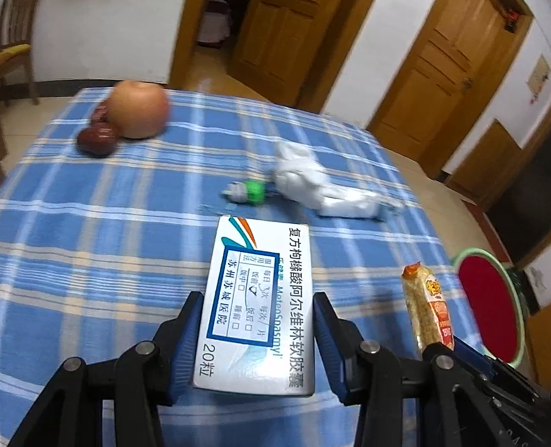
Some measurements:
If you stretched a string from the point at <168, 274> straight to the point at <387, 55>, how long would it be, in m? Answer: Around 1.72 m.
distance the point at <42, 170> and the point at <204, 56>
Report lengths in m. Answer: Around 2.81 m.
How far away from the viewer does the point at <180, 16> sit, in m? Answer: Around 1.00 m.
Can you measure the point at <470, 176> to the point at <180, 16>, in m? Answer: Around 2.80 m.
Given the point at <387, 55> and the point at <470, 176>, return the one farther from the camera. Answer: The point at <470, 176>.
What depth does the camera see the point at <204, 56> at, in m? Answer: Around 2.32 m.
